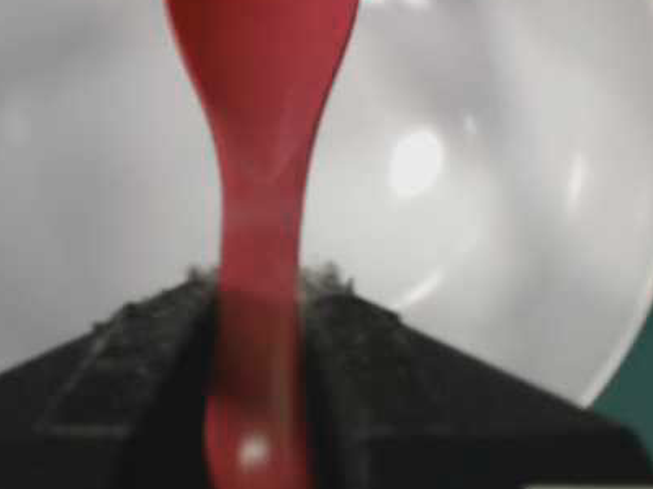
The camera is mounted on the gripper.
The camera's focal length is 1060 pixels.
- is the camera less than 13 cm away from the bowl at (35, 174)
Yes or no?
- no
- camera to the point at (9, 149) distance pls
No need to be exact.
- 24 cm
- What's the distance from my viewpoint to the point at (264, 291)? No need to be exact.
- 15 cm
